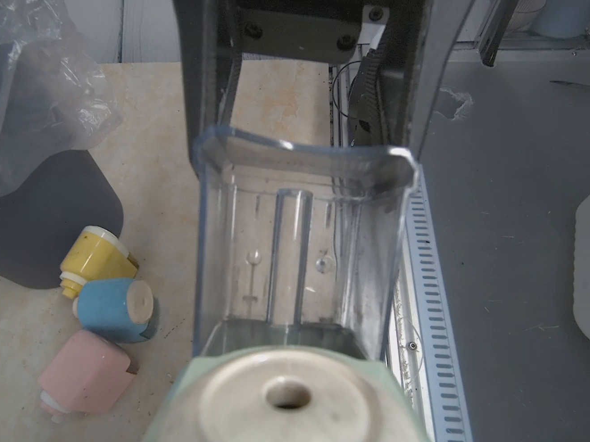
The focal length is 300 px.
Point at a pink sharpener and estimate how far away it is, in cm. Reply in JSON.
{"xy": [85, 378], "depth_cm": 30.1}
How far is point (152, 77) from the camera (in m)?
0.641
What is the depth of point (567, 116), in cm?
52.7
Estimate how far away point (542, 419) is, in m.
0.328
